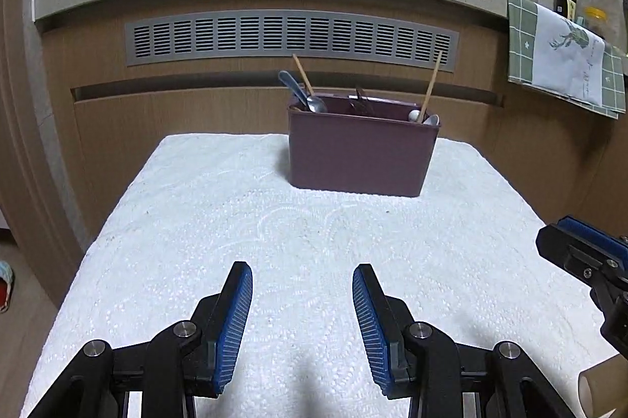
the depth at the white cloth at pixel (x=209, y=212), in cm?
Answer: 35.2
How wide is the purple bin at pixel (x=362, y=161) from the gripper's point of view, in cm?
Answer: 18.1
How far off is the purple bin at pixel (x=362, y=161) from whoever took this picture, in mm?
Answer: 376
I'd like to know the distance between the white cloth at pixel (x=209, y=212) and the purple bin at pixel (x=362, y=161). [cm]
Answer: 19.4
